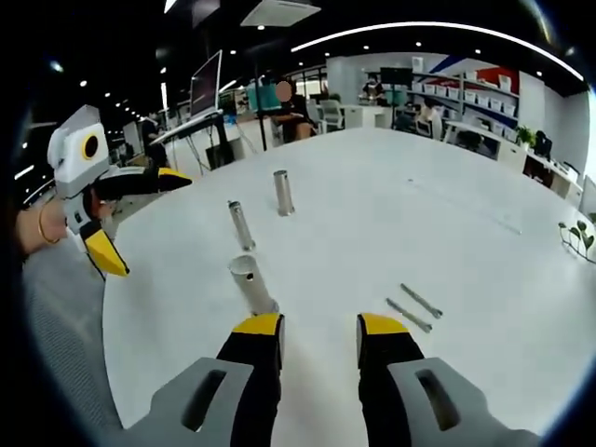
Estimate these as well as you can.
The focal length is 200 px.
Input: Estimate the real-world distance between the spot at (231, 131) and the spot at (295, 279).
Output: 84.0 inches
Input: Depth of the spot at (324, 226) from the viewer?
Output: 10.2 inches
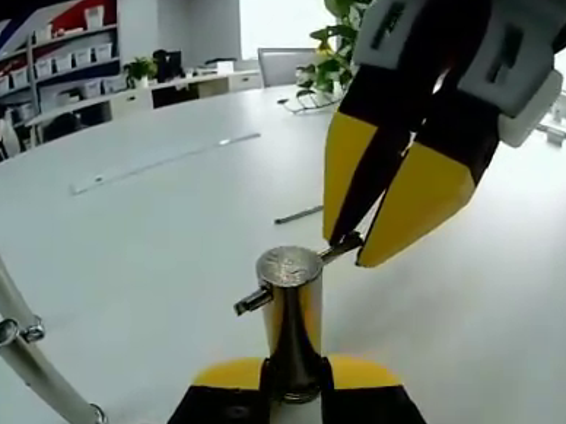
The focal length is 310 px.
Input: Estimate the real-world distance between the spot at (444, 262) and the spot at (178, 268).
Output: 6.9 inches
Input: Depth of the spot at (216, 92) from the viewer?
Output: 127.9 inches
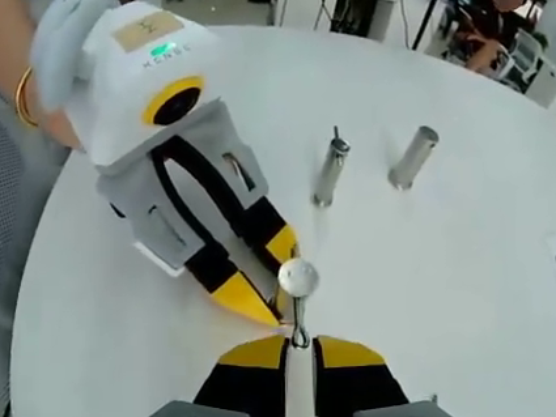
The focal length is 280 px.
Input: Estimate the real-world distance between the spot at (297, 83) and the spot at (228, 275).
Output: 10.7 inches
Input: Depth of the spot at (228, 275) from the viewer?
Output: 5.6 inches
